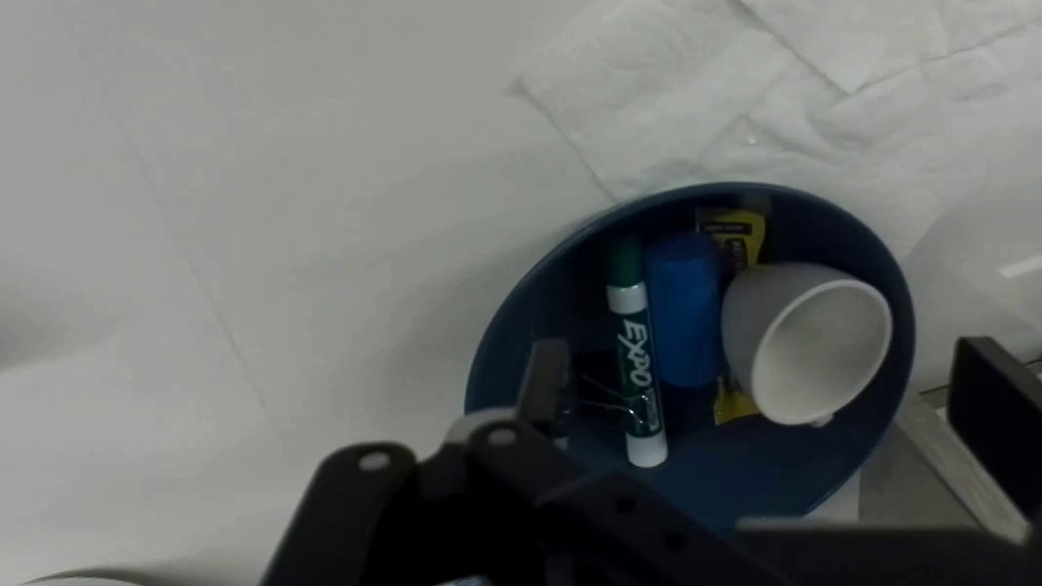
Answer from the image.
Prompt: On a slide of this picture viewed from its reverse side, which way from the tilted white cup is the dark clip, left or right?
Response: Right

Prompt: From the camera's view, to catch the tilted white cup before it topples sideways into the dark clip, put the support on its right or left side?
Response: Left

